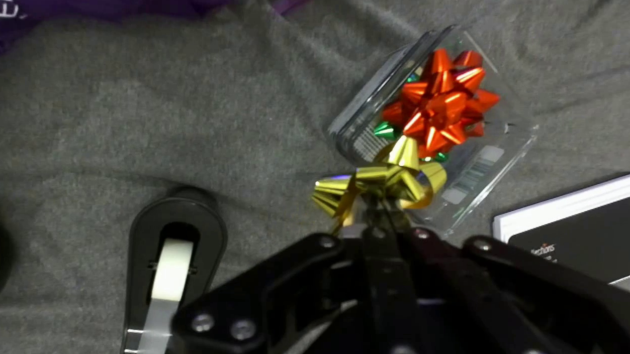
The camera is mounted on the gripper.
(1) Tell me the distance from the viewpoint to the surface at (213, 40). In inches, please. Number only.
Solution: 11.1
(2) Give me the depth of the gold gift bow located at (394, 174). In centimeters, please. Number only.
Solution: 15.9
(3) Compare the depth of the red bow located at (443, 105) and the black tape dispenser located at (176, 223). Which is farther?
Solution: black tape dispenser
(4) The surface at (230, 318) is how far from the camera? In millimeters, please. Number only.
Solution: 86
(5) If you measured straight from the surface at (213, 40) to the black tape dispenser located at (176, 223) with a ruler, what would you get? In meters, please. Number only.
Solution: 0.140
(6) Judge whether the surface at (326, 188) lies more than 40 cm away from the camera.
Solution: no
